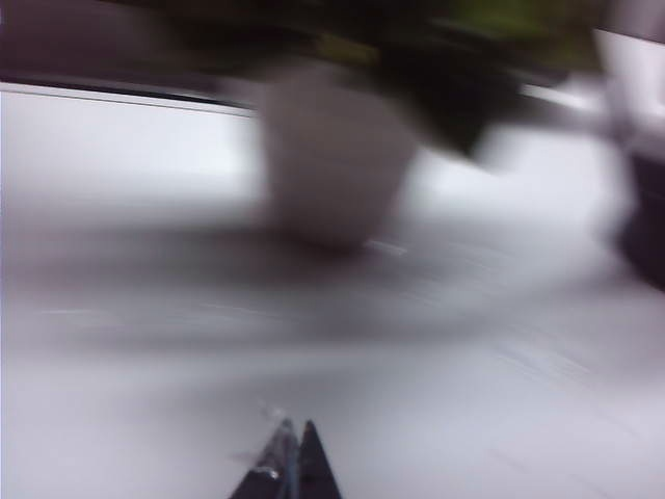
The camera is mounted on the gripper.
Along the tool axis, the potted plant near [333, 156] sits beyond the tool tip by 20.5 cm.
